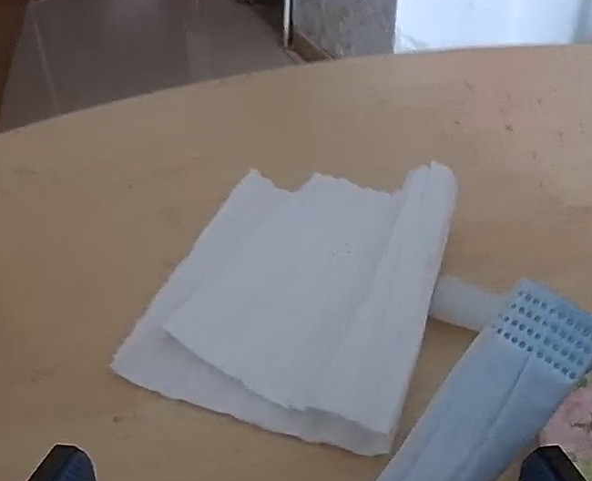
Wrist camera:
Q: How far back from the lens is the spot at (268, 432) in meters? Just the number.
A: 0.164
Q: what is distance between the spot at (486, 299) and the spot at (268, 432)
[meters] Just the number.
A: 0.090
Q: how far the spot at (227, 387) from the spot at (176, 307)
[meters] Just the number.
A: 0.038
